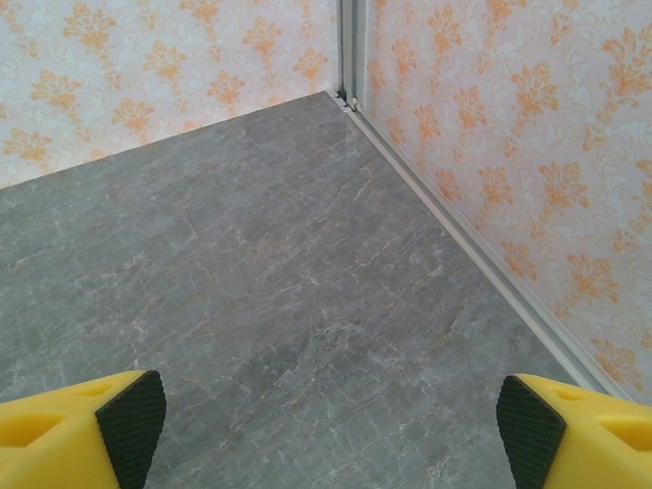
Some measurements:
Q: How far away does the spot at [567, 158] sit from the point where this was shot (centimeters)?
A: approx. 36 centimeters
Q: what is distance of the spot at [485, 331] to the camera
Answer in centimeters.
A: approx. 39 centimeters
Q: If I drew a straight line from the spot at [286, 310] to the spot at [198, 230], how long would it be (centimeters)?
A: approx. 16 centimeters
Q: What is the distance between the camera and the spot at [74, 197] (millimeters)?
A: approx. 531 millimeters
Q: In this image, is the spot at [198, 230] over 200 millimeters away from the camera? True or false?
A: true
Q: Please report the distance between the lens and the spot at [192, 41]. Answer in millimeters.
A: approx. 545 millimeters
